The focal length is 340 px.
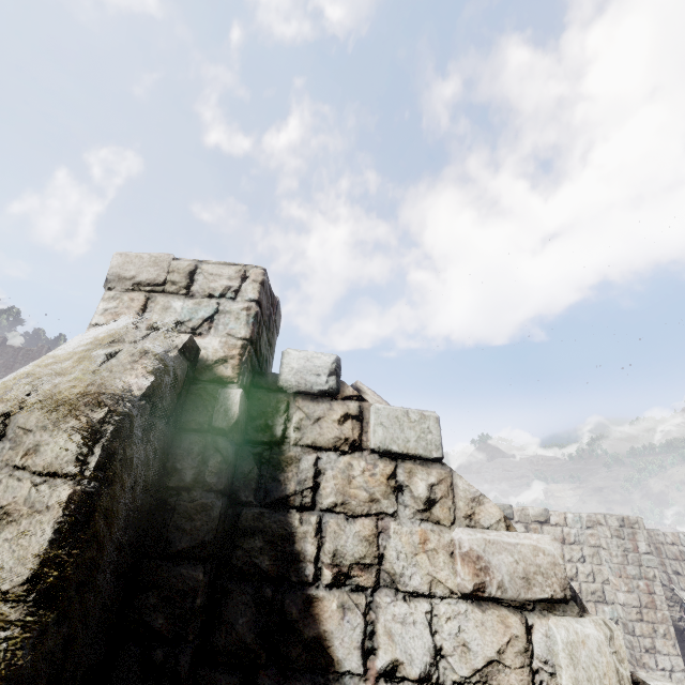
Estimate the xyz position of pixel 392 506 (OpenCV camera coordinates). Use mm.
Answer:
(347, 1147, 2391)

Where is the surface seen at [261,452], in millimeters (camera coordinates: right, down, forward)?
(-592, 803, 2508)

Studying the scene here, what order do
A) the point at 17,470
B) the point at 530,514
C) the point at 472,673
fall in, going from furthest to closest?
the point at 530,514 → the point at 472,673 → the point at 17,470

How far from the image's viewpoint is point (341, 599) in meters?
2.12

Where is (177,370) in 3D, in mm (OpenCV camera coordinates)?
(-1050, 180, 2174)

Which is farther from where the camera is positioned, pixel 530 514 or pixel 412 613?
pixel 530 514

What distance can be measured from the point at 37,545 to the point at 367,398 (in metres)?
2.11

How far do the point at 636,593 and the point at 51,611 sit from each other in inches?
555

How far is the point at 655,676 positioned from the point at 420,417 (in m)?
2.62

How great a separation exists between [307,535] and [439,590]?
2.98ft

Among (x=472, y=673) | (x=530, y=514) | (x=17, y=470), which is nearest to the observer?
(x=17, y=470)

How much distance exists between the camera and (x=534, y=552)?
2277 mm

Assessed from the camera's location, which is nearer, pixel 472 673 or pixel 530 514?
pixel 472 673

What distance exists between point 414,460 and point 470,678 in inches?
48.5

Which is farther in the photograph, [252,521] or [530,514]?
[530,514]

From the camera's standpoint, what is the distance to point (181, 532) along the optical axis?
1999mm

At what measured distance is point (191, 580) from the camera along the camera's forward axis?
6.21ft

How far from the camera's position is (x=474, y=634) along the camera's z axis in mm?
2105

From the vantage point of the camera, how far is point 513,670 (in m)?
2.04

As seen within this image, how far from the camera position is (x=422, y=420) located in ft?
8.65

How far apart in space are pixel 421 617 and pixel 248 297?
2.52 metres

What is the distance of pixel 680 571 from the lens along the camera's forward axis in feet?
40.4

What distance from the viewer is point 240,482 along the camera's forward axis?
241 centimetres
